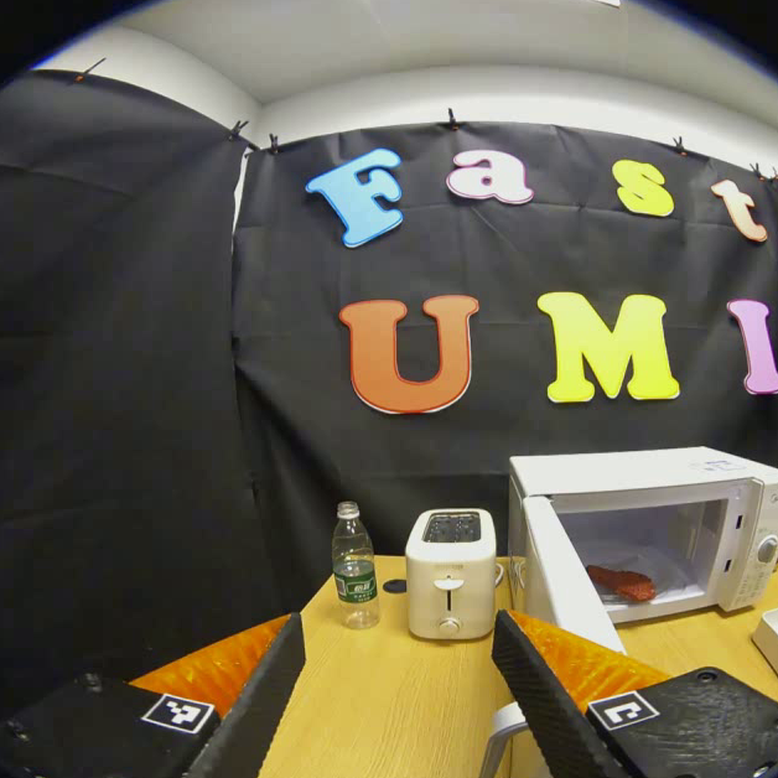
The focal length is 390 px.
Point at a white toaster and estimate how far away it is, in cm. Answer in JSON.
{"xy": [451, 546], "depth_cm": 47.8}
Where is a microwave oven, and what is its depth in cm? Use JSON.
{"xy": [672, 515], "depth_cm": 54.6}
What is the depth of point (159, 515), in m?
0.632
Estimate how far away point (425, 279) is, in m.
0.823
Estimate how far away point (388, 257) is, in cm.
82.4
